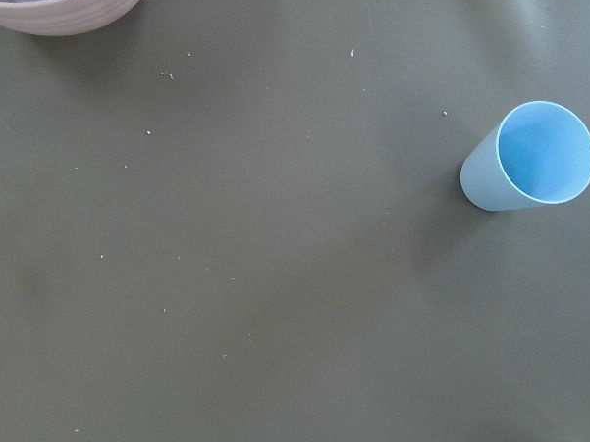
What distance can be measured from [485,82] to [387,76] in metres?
0.093

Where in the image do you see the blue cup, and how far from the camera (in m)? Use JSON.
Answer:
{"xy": [527, 156], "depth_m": 0.381}

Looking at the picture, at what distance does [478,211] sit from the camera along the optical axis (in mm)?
400

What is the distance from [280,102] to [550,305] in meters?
0.293

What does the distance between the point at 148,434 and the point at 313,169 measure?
0.247 m

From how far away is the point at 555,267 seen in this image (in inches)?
15.66

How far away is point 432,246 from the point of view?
39.1cm

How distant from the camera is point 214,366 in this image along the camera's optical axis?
0.357 meters

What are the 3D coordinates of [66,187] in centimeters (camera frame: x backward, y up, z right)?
(-37.1, 2.7, -18.5)

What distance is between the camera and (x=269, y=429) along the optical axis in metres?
0.352

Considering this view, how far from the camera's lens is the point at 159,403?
0.348m

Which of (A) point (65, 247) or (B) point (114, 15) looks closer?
(B) point (114, 15)

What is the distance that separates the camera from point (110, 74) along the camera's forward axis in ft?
1.283

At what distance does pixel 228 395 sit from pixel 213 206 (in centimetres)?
15.1

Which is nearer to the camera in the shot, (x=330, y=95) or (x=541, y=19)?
(x=330, y=95)

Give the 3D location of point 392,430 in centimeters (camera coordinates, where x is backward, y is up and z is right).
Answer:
(-36.0, -16.7, 7.7)

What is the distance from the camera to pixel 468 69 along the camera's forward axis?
42.4cm
